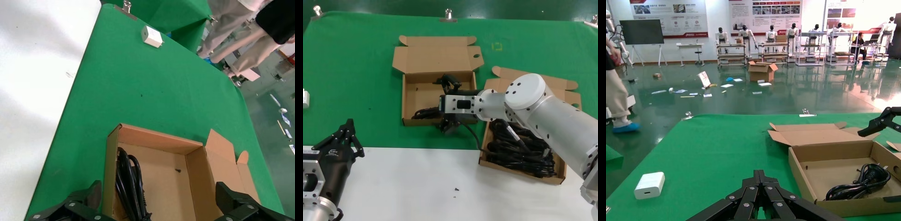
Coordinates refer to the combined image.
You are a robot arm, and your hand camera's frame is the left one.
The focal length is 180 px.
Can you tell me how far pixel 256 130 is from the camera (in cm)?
250.1

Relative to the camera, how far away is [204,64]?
2.203ft

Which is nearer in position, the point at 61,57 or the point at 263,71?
the point at 61,57

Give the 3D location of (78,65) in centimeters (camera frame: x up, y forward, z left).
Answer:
(9.0, 34.7, 13.5)

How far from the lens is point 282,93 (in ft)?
13.762

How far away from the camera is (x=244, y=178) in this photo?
45.4 centimetres

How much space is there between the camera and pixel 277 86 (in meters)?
4.289

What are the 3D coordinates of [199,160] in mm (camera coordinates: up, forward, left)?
(-94, 346, -97)

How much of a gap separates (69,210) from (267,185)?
57.9 cm

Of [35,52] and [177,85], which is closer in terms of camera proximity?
[35,52]

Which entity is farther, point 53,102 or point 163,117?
point 163,117

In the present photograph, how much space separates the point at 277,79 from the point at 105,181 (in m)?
5.644

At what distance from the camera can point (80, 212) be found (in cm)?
9.4

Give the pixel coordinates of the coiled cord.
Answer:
(129,184)

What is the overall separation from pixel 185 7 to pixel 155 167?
0.960 meters

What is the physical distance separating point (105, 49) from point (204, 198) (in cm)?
36.7

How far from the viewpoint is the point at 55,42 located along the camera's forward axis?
0.341 m

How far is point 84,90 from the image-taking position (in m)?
0.322
